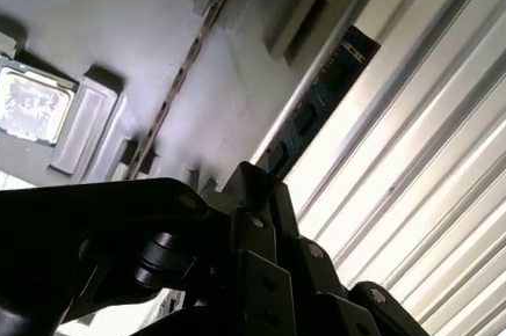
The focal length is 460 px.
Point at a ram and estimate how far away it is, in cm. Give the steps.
Pixel: (319, 93)
Edges: (266, 172), (365, 34)
Size in pixels = √((365 - 266)² + (172 - 34)²) = 170 px
True size ≈ 5.1 cm
Depth = focal length × true size / size in pixels = 460 × 5.1 / 170 = 13.8 cm
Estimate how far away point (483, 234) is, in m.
0.270
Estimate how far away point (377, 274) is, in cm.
28.5
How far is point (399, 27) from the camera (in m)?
0.209
